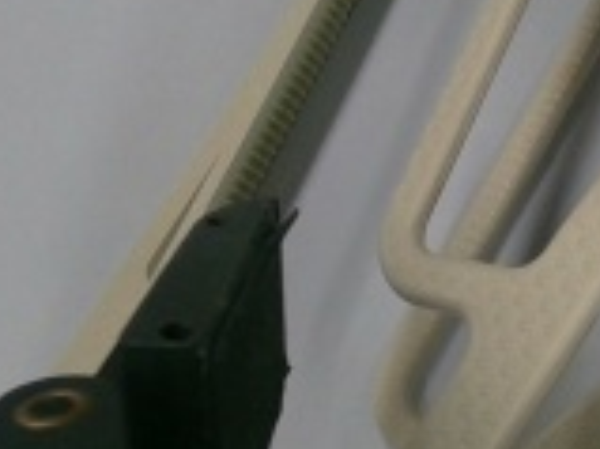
Query: How far from the camera would you say point (x=194, y=292) is?
Result: I'd say 8.1 centimeters.
Query: Now find how far point (x=175, y=330) is from point (x=303, y=201).
Result: Somewhere around 8.1 centimeters.
Query: Determine whether point (x=9, y=198) is positioned at a distance of less than 50 centimeters from the camera. Reply YES or NO.
Result: YES
Query: Do you think point (x=303, y=201) or point (x=175, y=330) is closer to the camera?
Result: Point (x=175, y=330) is in front.
Query: Find the depth of point (x=171, y=326).
Result: Somewhere near 7.6 centimeters.
Query: What is the depth value of point (x=160, y=307)?
Result: Depth: 7.9 centimeters.
Query: Estimate the distance that separates point (x=9, y=198) and point (x=398, y=164).
Result: About 8.8 centimeters, straight-line.
Query: At what distance from the camera does point (x=398, y=164) appear?
Result: It's 14.8 centimeters away.
